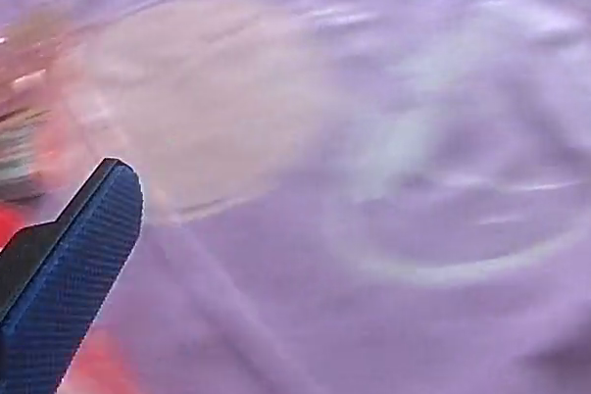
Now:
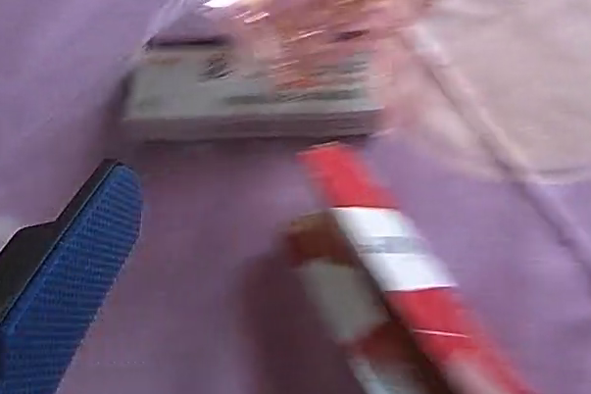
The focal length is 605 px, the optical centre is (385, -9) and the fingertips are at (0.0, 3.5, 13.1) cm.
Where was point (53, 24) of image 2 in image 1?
out of view
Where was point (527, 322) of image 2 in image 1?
[143, 339]
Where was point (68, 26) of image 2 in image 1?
out of view
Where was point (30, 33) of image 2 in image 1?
out of view
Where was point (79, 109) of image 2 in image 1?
out of view
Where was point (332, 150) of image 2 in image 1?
out of view
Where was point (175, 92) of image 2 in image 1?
out of view
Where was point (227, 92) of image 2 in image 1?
out of view
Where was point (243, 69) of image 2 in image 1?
out of view
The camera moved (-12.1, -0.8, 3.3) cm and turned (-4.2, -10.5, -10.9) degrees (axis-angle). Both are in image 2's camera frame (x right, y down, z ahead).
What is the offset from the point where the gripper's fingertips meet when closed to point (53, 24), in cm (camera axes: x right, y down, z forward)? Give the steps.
Same point in image 1: out of view, so can't triangulate
Depth by eye ≈ 28.7 cm
Right of the camera ≈ -17.7 cm
Down from the camera ≈ 1.7 cm
Offset = (right, down, depth) − fingertips = (-17.7, 1.7, 28.7) − (0.0, 3.5, 13.1) = (-17.7, -1.8, 15.6) cm
Would the fingertips close on that exact spot? no
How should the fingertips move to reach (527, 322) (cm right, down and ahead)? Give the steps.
Same point in image 1: (143, 339)
Lens distortion: too large to triangulate
Depth by eye ≈ 17.5 cm
Right of the camera ≈ 4.7 cm
Down from the camera ≈ 11.0 cm
Offset = (right, down, depth) − fingertips = (4.7, 11.0, 17.5) − (0.0, 3.5, 13.1) = (4.7, 7.5, 4.4) cm
Would the fingertips close on that exact spot? no
